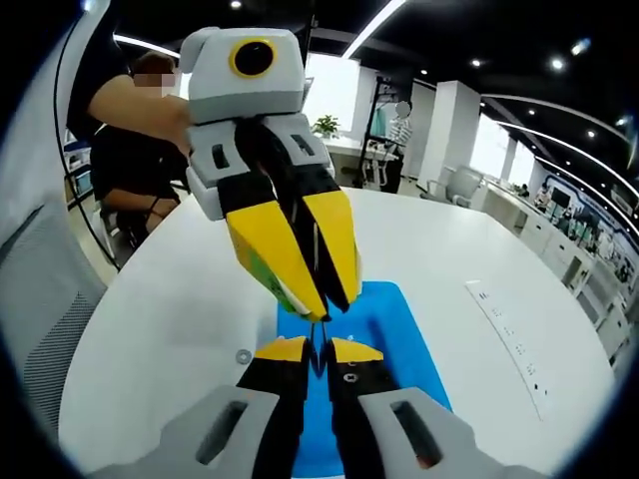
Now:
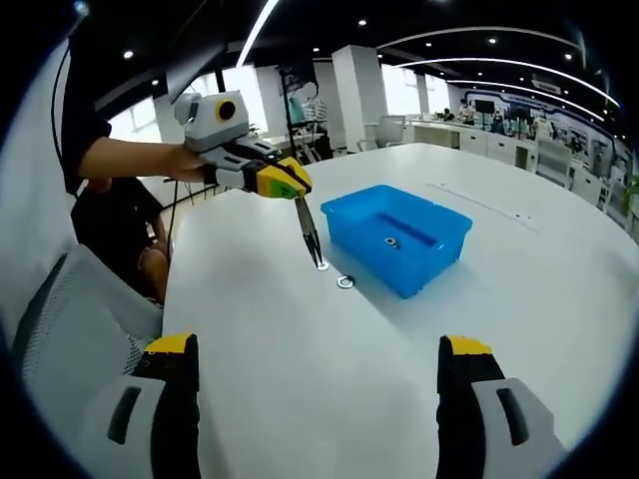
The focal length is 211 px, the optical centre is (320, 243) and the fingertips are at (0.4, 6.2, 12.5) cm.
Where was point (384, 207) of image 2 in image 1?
[382, 311]
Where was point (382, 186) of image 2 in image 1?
[395, 283]
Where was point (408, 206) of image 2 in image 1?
[402, 330]
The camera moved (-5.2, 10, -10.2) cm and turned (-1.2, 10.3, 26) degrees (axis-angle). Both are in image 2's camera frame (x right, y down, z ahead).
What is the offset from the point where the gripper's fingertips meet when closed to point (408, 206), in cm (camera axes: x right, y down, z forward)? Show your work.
In image 1: (402, 330)
Lens distortion: too large to triangulate
Estimated depth ≈ 28.6 cm
Right of the camera ≈ 12.9 cm
Down from the camera ≈ -5.5 cm
From the fingertips = (right, down, depth) - fingertips = (12.9, -5.5, 28.6) - (0.4, 6.2, 12.5) = (12.5, -11.7, 16.1) cm
If I closed now, would that point be between the fingertips? no
